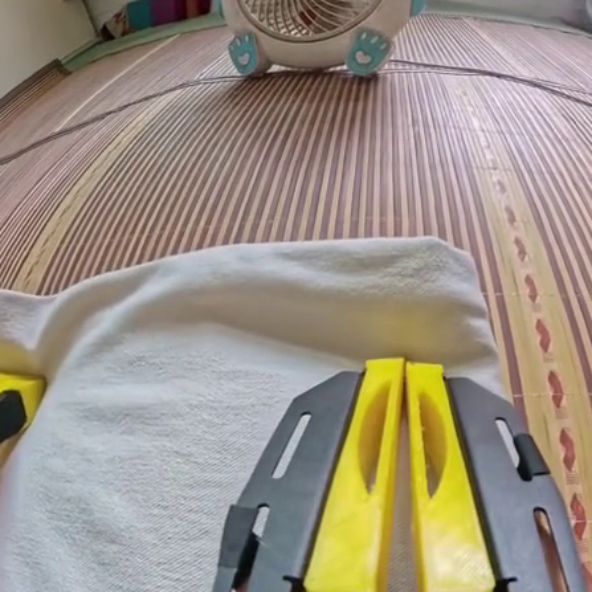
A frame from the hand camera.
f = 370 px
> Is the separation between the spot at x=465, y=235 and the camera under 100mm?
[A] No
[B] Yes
A
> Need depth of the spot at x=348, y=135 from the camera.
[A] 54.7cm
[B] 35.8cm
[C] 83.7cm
B
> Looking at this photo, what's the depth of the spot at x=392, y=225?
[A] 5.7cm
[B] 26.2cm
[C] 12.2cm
B
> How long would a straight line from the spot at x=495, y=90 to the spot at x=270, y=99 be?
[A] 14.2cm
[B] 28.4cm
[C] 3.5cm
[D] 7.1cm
B
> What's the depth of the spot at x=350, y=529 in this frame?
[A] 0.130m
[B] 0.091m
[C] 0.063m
C
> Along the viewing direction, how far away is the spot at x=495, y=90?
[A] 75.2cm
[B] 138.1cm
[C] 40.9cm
C
